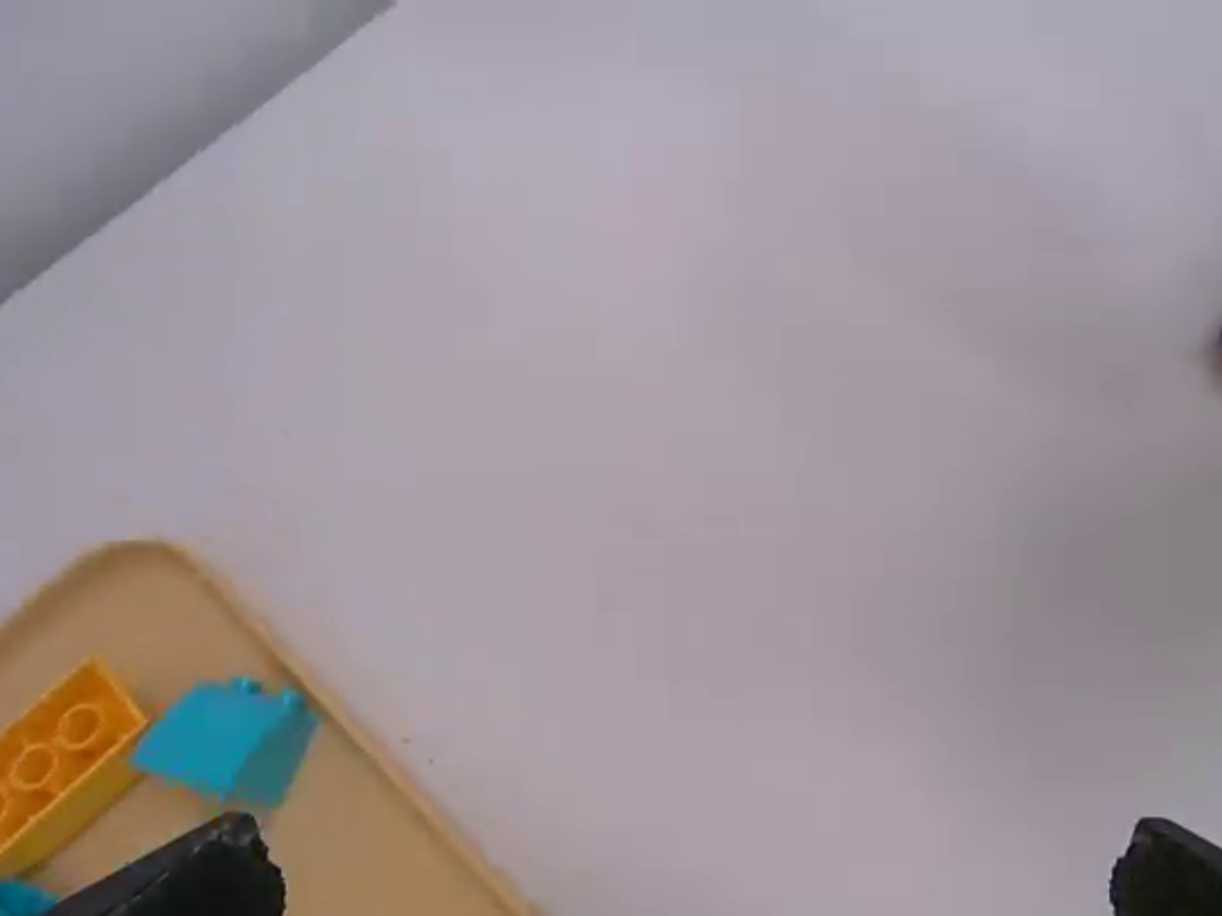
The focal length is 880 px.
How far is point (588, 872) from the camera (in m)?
0.262
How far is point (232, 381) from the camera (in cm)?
33.1
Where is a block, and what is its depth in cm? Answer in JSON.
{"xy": [50, 775], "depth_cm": 25.7}
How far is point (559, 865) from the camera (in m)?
0.263
